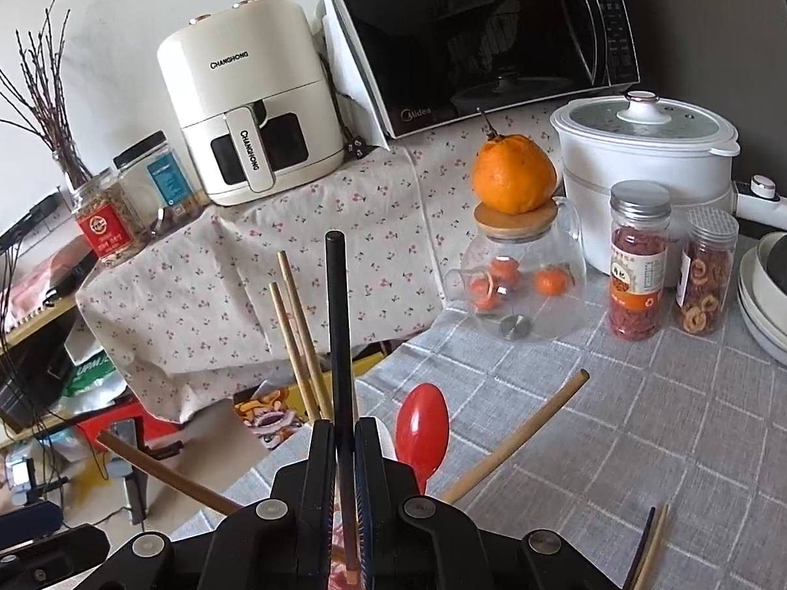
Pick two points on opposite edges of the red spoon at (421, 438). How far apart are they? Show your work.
Actual span ≈ 2.2 cm
Opposite edges: (395, 437), (448, 439)
Span in pixels = √((448 - 395)² + (439 - 437)²) = 53 px
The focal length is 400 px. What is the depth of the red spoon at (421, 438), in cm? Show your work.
Depth = focal length × actual span / span in pixels = 400 × 2.2 / 53 = 16.6 cm
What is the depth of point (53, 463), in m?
0.82
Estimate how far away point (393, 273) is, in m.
0.62
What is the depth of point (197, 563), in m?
0.07
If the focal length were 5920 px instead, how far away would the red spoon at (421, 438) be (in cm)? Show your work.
Depth = focal length × actual span / span in pixels = 5920 × 2.2 / 53 = 245.7 cm
